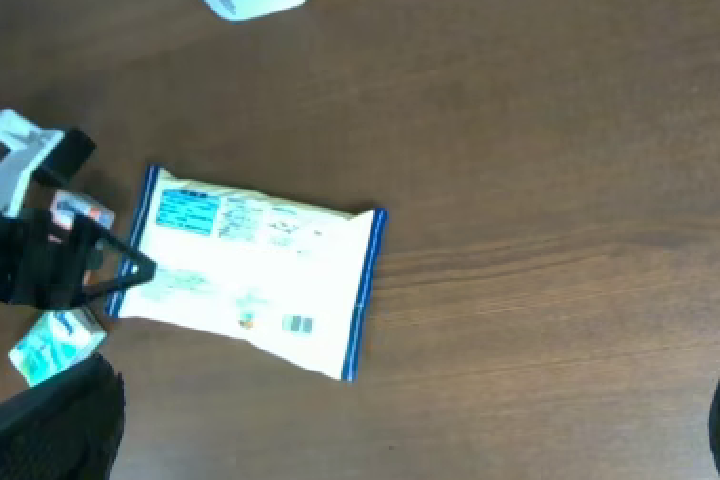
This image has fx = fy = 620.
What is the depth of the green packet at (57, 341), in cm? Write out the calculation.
Actual size ≈ 7.8 cm
Edge pixels: (21, 370), (92, 315)
Size in pixels = √((92 - 21)² + (370 - 315)²) = 90 px
Depth = focal length × actual size / size in pixels = 620 × 7.8 / 90 = 53.7 cm
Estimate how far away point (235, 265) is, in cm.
51.3
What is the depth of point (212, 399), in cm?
53.2
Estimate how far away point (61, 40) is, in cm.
64.1
